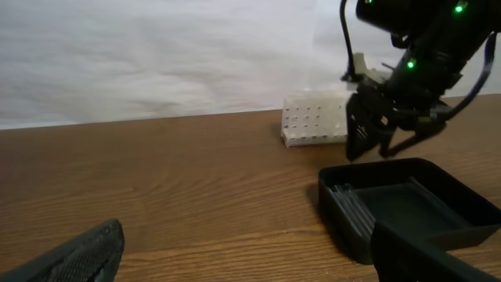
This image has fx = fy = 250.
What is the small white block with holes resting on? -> It is resting on the brown wood-look tabletop.
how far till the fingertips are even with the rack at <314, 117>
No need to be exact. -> 38 cm
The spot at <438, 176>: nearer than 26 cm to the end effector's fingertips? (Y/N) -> N
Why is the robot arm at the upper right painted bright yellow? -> The robot arm isn't yellow; it is black with a few small green lights.
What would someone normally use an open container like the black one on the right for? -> It is normally used for holding or storing small items.
